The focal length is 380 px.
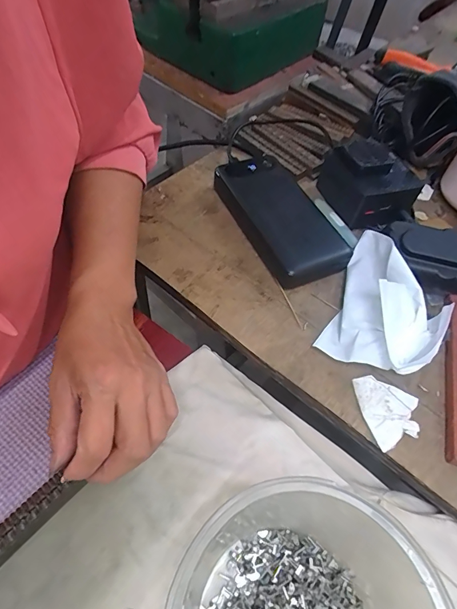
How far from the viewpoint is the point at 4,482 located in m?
0.264

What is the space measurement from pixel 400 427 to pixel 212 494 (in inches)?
5.58

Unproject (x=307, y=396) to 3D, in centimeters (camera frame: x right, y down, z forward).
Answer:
(6.1, 7.1, 29.3)

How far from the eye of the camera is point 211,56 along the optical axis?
555mm

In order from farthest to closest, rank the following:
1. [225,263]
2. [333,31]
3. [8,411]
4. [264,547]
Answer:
1. [333,31]
2. [225,263]
3. [8,411]
4. [264,547]

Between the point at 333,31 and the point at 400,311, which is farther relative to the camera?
the point at 333,31

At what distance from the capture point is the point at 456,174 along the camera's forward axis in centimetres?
40.4

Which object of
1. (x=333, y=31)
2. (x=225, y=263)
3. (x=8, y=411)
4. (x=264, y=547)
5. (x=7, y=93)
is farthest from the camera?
(x=333, y=31)

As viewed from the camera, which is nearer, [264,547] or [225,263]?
[264,547]

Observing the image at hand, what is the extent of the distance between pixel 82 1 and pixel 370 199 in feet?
0.884

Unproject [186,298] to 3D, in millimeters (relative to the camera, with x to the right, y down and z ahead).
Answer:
(-37, -5, 332)

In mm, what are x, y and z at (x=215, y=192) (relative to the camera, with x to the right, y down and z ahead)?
(-14, -119, 406)

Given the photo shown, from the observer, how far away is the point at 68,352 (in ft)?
0.821

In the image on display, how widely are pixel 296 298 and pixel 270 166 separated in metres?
0.151

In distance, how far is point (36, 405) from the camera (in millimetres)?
295

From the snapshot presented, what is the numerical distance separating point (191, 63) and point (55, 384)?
0.541 metres

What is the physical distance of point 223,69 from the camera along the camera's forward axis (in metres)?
0.562

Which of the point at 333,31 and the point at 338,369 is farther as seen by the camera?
the point at 333,31

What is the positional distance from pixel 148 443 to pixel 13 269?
130 millimetres

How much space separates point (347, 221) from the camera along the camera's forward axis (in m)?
0.382

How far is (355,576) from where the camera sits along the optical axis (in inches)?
9.51

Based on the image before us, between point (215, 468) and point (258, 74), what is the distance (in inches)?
23.99

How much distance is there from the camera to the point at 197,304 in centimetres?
32.7
